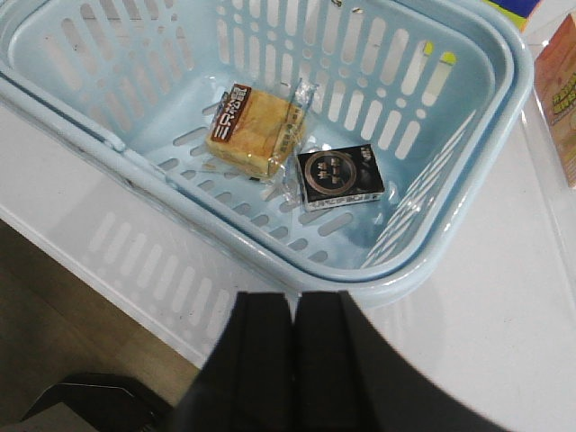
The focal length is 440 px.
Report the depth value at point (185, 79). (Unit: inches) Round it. 18 in
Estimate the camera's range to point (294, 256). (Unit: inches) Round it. 9 in
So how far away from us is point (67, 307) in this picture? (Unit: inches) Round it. 43 in
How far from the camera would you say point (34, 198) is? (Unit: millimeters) 430 mm
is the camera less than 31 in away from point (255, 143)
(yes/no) yes
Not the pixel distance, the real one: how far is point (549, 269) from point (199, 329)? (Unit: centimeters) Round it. 32 cm
